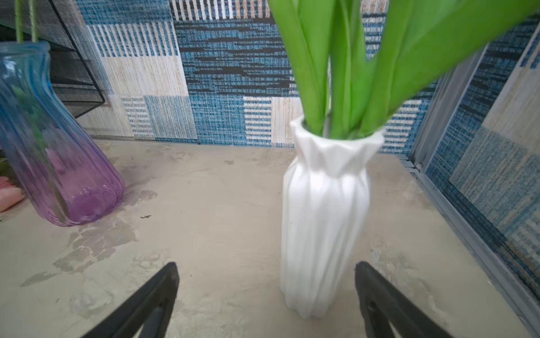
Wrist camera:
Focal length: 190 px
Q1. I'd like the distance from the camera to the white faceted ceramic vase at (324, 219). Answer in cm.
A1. 10.9 centimeters

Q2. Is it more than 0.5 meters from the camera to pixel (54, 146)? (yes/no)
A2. no

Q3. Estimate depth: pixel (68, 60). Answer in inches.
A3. 18.2 inches

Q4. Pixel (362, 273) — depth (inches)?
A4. 3.5 inches

